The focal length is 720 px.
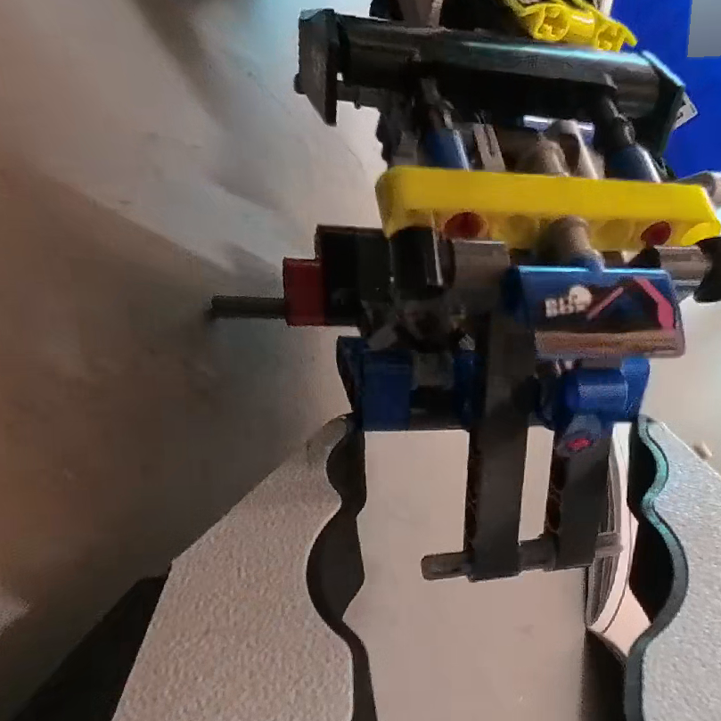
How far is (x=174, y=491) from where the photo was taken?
14.1 cm

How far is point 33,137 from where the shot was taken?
164 mm

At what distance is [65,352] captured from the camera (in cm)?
14.2

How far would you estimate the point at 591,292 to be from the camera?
98mm

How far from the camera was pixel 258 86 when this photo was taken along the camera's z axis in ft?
0.754
